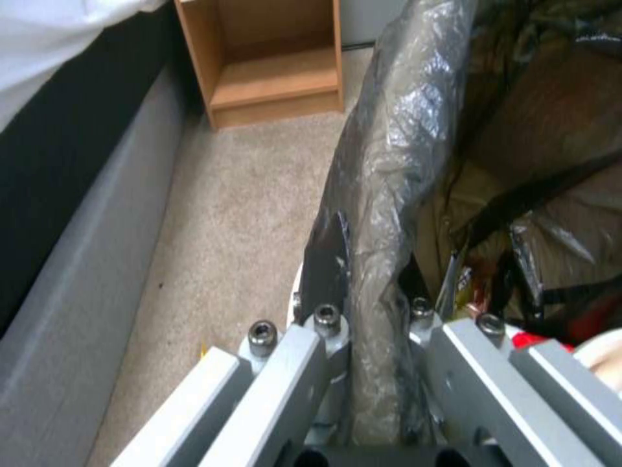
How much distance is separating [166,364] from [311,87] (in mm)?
623

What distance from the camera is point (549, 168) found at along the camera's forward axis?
19.5 cm

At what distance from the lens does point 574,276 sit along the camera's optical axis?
0.209 m

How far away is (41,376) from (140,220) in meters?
0.288

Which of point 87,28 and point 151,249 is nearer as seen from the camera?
point 87,28

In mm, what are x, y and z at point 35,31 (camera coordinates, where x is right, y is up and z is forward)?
(-354, 198, 408)

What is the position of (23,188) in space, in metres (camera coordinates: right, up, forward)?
(-0.374, 0.046, 0.412)

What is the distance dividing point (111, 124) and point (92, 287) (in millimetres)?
222

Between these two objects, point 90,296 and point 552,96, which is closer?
point 552,96

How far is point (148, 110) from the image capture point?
0.703 meters

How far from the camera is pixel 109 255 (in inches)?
21.58

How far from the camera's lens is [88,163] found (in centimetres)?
51.9

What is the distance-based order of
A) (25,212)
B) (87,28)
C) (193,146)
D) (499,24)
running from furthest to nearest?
(193,146)
(87,28)
(25,212)
(499,24)

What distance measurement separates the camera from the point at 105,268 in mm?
539

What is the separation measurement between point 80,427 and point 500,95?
62.2 centimetres

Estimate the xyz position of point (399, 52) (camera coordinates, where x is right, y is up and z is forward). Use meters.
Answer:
(0.030, 0.046, 0.105)

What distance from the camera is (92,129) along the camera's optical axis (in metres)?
0.527

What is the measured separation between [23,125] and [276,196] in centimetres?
45.0

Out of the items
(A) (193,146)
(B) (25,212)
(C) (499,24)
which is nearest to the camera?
(C) (499,24)

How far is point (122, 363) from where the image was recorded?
1.896ft

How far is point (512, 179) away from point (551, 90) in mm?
46

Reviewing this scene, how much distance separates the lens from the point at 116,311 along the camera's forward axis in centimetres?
56.5
